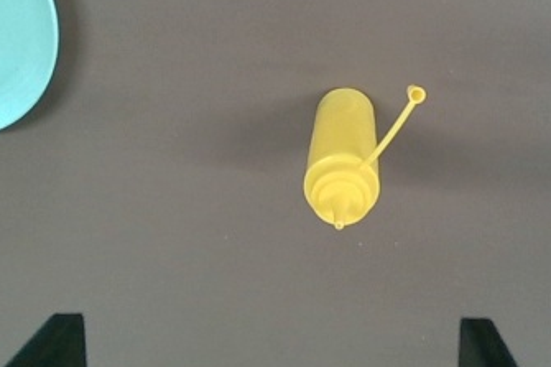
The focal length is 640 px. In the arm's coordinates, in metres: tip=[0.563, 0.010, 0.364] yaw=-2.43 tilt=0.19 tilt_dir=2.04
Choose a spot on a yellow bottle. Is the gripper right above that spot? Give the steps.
Yellow bottle: at (342, 186)
Spot straight below the gripper: (322, 36)
Gap right in the picture ≈ 0.017 m
Gap up in the picture ≈ -0.060 m
Picture right, in the arm's axes = (cos(yaw), sin(yaw)) = (cos(-2.43), sin(-2.43)) = (-0.757, -0.653)
Picture up, in the arm's axes = (-sin(yaw), cos(yaw)) = (0.653, -0.757)
Move = gap right · picture right + gap up · picture up = 0.017 · (-0.757, -0.653) + (-0.060) · (0.653, -0.757) = (-0.052, 0.034) m
Goal = tip + move = (0.563, 0.010) + (-0.052, 0.034) = (0.511, 0.044) m
Length of the move = √((-0.052)² + 0.034²) = 0.062 m
Lined up (within 0.02 m)? 0.062 ≥ 0.02, so no
